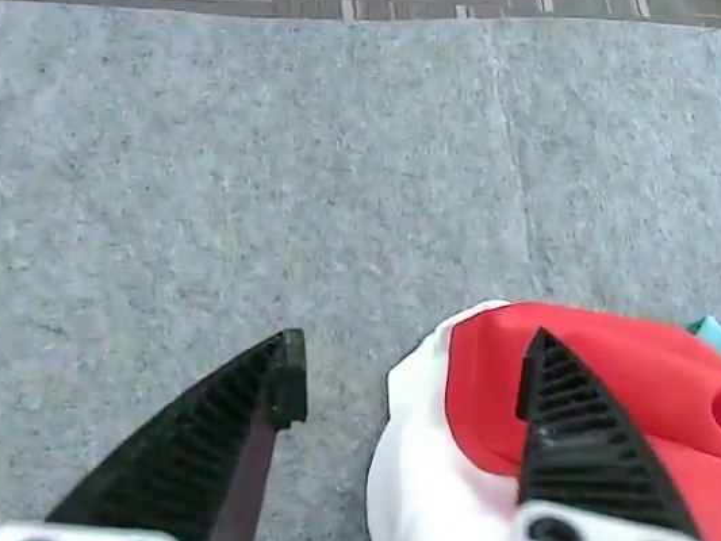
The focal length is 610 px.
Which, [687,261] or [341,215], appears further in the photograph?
[687,261]

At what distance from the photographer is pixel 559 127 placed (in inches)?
13.26

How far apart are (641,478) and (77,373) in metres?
0.231

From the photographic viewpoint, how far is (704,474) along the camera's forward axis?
0.215 metres

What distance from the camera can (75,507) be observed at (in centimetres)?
8.2

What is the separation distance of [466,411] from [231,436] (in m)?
0.161

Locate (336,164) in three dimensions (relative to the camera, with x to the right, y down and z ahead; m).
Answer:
(-0.012, -0.053, 0.302)

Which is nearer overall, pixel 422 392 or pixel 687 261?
pixel 422 392

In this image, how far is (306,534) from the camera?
0.266 meters

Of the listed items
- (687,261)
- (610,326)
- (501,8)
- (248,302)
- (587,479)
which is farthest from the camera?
(501,8)

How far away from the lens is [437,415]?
0.257 metres

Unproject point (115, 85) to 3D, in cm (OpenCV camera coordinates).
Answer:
(-11.6, -8.7, 28.4)

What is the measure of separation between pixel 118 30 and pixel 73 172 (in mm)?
75

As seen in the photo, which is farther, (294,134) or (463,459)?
(294,134)

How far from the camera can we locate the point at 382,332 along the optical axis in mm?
291

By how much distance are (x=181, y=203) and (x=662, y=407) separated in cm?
21.2

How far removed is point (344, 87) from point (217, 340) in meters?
0.142

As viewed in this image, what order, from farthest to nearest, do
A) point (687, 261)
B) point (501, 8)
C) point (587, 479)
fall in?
point (501, 8) → point (687, 261) → point (587, 479)

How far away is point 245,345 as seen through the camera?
274mm

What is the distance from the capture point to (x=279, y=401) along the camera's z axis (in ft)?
0.395

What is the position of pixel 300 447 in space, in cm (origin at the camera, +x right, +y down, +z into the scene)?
(-2.6, 7.7, 27.3)

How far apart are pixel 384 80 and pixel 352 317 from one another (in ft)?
0.411

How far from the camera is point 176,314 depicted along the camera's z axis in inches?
10.67
